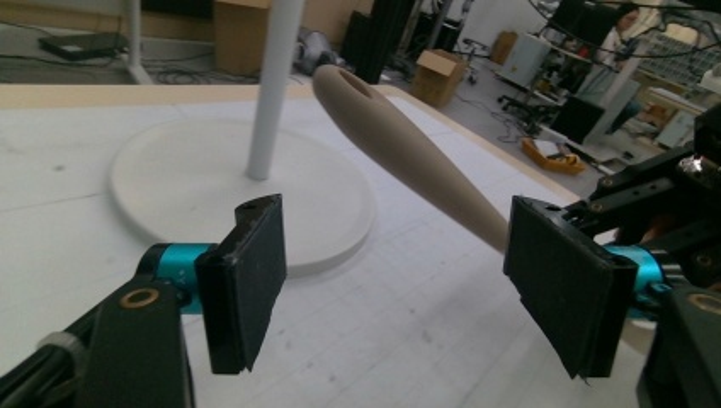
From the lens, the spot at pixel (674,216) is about 8.0 inches away.
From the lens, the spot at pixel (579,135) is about 126.3 inches away.
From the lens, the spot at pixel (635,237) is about 8.6 inches away.
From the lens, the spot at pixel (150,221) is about 9.2 inches away.
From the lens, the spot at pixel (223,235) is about 9.7 inches away.
